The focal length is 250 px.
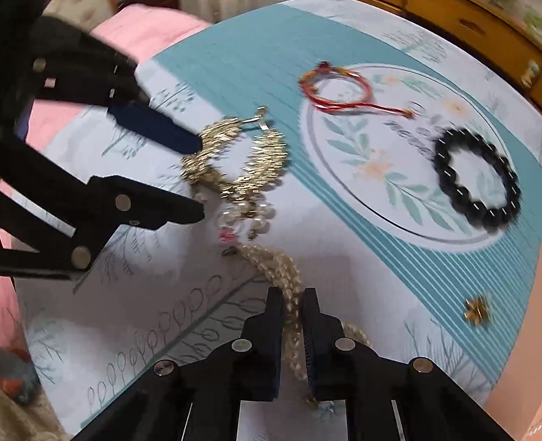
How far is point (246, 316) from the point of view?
0.12 metres

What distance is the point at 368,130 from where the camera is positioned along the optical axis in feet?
0.55

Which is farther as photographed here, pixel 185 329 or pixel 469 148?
pixel 469 148

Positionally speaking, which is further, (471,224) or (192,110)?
(192,110)

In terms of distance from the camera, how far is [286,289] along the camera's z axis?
4.75 inches

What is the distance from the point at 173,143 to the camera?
12.8cm

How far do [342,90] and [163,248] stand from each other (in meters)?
0.18

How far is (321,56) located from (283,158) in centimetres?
14.5

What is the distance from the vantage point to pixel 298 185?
0.15 meters

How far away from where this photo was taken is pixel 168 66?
0.24 meters

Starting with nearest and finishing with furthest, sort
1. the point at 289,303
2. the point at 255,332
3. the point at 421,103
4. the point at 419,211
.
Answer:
1. the point at 255,332
2. the point at 289,303
3. the point at 419,211
4. the point at 421,103

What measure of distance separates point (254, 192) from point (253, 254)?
39 millimetres

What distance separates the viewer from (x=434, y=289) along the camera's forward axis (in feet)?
0.38

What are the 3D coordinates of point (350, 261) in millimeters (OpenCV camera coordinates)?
(43, 22, 129)

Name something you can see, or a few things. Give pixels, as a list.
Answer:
- gold bracelet (246, 162)
- pearl necklace (279, 269)

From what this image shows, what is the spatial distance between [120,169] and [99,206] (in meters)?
0.12

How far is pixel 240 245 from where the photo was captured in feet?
0.46

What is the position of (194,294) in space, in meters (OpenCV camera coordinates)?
(-0.042, 0.040, 0.130)
